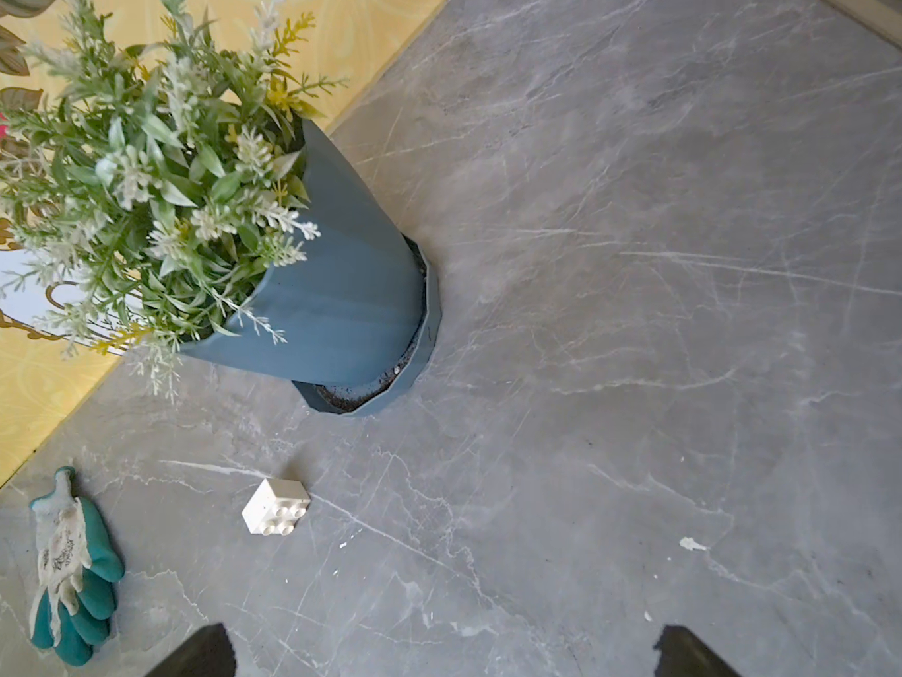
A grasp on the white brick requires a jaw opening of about 3.7 cm.
